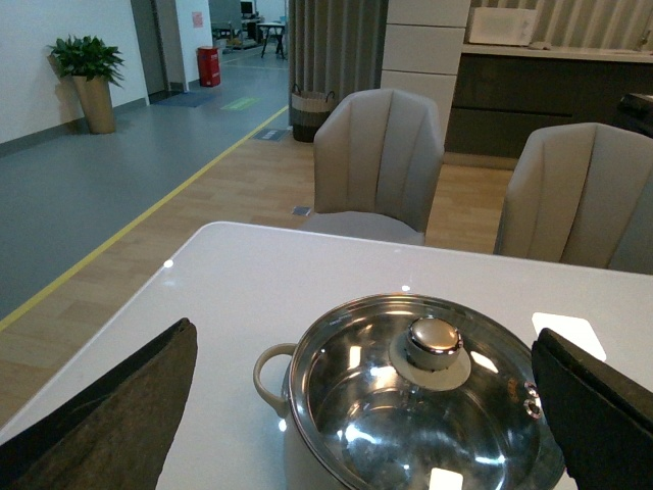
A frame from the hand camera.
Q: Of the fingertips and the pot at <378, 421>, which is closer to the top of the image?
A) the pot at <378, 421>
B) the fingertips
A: B
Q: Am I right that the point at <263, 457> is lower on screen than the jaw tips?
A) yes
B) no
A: A
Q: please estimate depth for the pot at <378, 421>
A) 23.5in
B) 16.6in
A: B
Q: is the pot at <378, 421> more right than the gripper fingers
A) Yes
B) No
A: A
